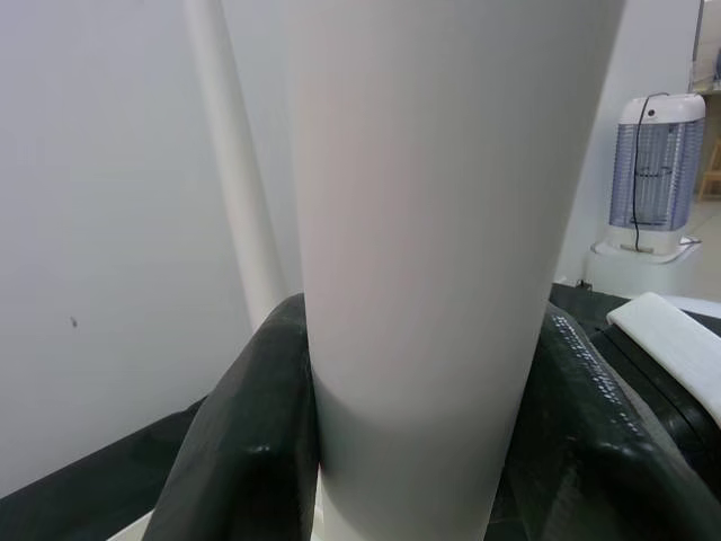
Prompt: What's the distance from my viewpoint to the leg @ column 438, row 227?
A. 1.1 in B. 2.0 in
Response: B.

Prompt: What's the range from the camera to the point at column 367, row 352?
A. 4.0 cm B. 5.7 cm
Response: B.

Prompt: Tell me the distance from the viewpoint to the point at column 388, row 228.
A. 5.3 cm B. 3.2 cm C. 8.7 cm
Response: A.

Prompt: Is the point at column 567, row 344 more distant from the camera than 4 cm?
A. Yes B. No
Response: A.

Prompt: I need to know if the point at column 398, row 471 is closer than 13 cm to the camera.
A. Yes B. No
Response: A.

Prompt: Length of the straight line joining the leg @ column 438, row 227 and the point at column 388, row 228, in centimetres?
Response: 0.6 cm

